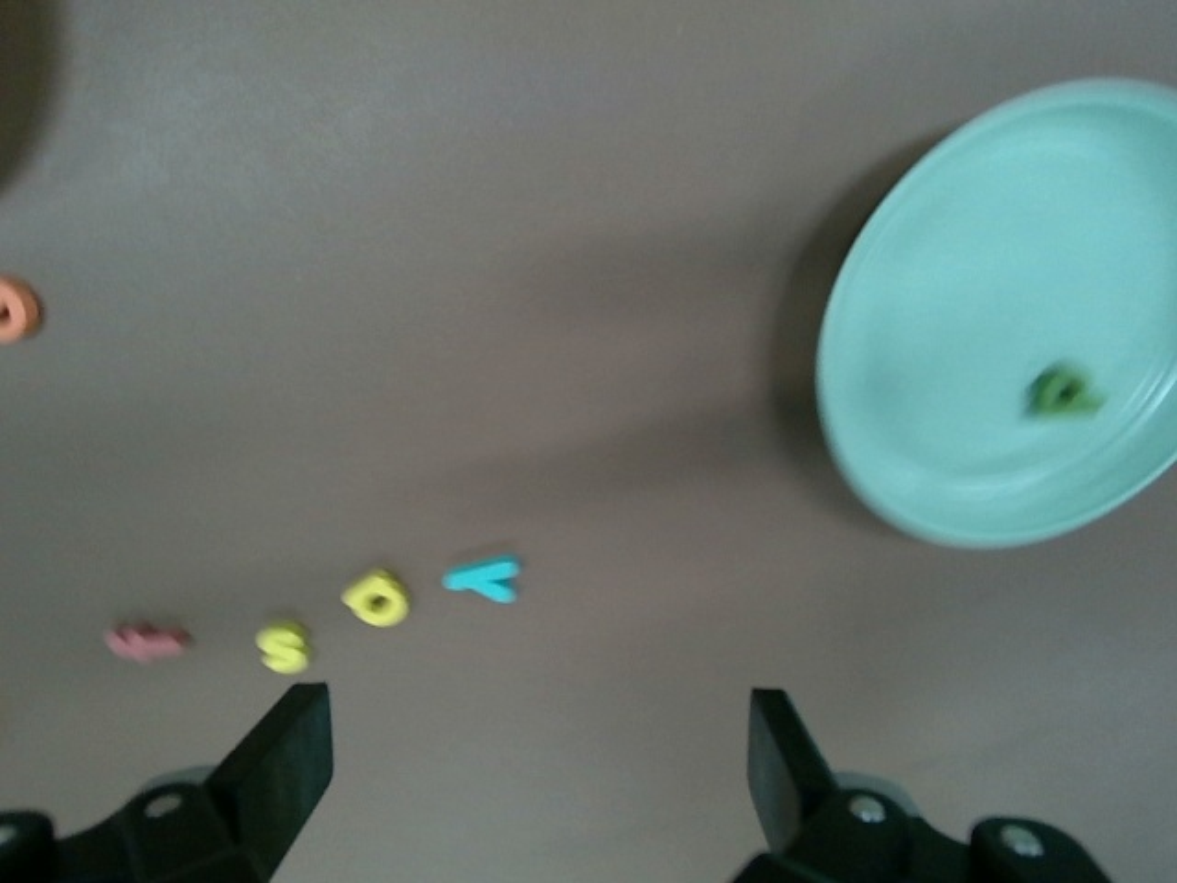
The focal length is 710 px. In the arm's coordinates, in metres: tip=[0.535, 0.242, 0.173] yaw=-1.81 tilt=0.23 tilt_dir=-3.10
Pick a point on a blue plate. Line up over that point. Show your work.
Blue plate: at (999, 348)
Going straight down, the gripper lands at: (540, 445)
Gap right in the picture ≈ 0.214 m
Gap up in the picture ≈ 0.041 m
Picture right, in the arm's axes = (cos(yaw), sin(yaw)) = (cos(-1.81), sin(-1.81)) = (-0.237, -0.972)
Picture up, in the arm's axes = (-sin(yaw), cos(yaw)) = (0.972, -0.237)
Move = gap right × picture right + gap up × picture up = 0.214 × (-0.237, -0.972) + 0.041 × (0.972, -0.237) = (-0.011, -0.218) m
New position = tip + move = (0.535, 0.242) + (-0.011, -0.218) = (0.524, 0.024) m
Distance to move = √((-0.011)² + (-0.218)²) = 0.218 m
Lined up before the move (within 0.02 m)? 0.218 ≥ 0.02, so no
